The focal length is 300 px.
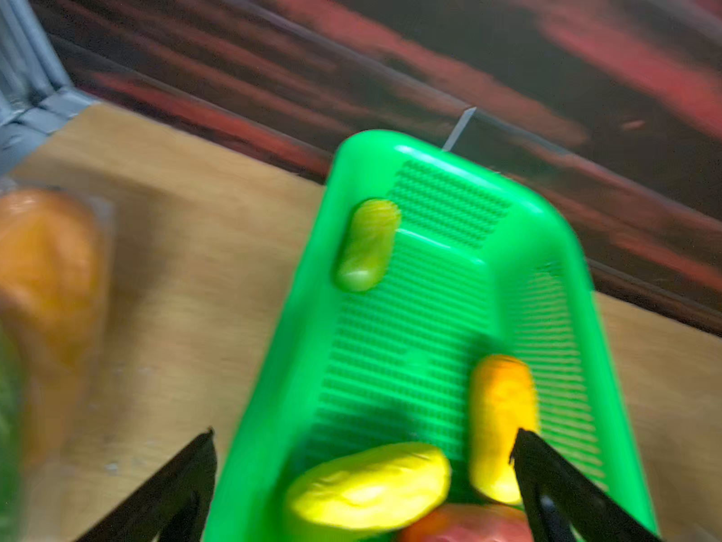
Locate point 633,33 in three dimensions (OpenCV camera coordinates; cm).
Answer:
(18.8, -15.4, 21.1)

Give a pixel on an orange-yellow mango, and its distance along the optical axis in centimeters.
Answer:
[502,422], 24.2 centimeters

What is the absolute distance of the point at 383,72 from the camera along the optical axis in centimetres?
26.2

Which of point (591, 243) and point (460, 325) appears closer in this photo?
point (460, 325)

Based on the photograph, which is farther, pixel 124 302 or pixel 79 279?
pixel 124 302

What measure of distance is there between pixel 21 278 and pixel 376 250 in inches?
9.30

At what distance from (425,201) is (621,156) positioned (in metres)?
0.179

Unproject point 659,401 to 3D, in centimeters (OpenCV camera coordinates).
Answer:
(37.0, 15.1, 37.4)

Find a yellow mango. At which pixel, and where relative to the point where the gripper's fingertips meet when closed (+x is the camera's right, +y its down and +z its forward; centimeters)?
[366,488], offset (0.4, 8.6, 10.8)

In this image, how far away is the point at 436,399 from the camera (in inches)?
11.23

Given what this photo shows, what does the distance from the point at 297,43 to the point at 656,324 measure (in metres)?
0.581

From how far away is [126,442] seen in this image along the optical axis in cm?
20.6

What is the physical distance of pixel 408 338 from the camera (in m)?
0.307

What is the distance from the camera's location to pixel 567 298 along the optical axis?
0.274 metres

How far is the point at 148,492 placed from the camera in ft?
0.222

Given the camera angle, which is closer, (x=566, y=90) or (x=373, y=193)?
(x=566, y=90)

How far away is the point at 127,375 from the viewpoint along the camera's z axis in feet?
0.735

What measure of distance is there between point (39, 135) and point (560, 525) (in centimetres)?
47.9

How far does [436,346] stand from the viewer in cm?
31.1
